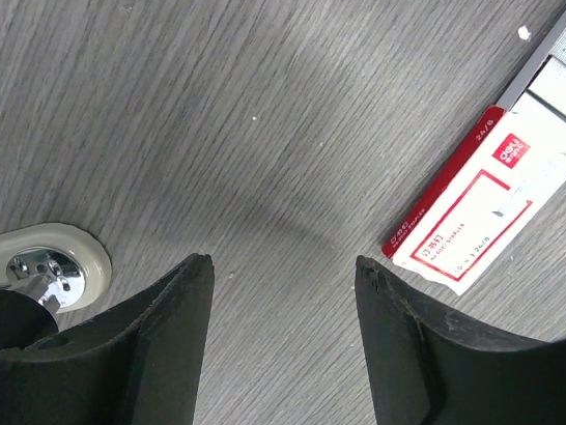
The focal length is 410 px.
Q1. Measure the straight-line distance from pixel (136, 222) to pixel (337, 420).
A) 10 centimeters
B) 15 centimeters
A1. B

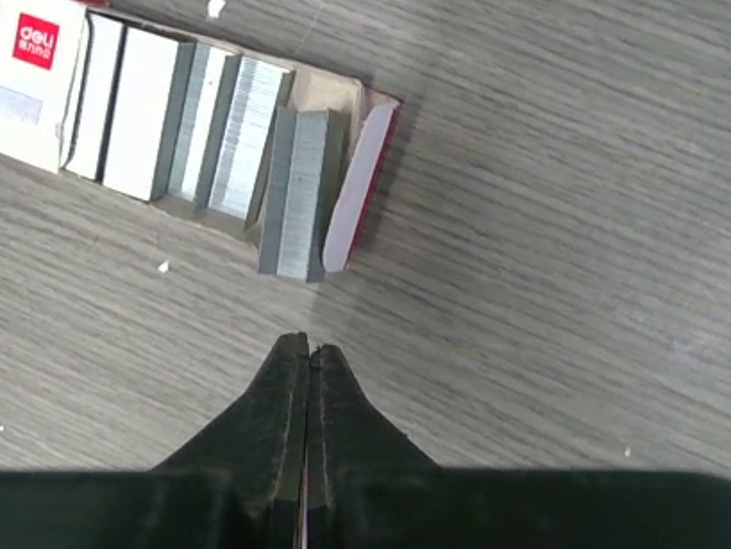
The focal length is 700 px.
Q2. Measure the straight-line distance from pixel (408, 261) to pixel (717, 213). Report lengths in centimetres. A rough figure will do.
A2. 6 centimeters

